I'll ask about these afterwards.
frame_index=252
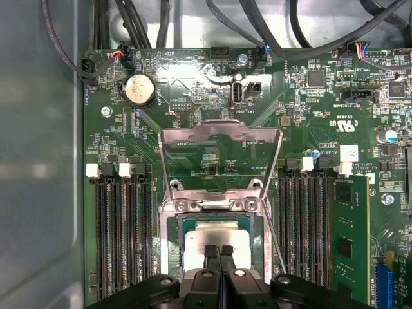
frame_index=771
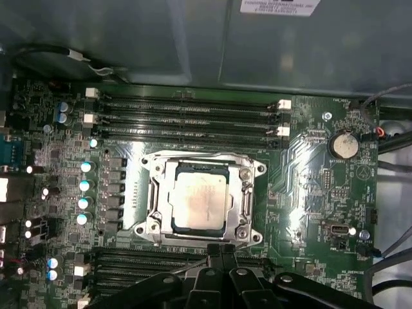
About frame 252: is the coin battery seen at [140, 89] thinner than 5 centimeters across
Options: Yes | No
Yes
